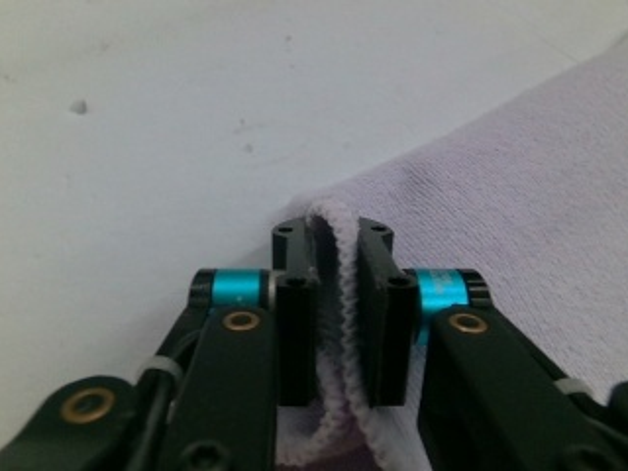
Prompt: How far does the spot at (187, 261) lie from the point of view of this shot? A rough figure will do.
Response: Close to 0.11 metres.

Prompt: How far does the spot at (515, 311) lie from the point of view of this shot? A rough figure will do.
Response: Close to 0.10 metres.

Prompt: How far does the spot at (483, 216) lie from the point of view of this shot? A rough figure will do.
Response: Close to 0.12 metres.

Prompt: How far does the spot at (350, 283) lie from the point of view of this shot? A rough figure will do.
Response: Close to 0.09 metres.

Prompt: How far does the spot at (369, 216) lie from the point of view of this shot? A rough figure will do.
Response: Close to 0.12 metres.

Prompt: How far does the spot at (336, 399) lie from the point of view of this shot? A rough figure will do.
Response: Close to 0.08 metres.

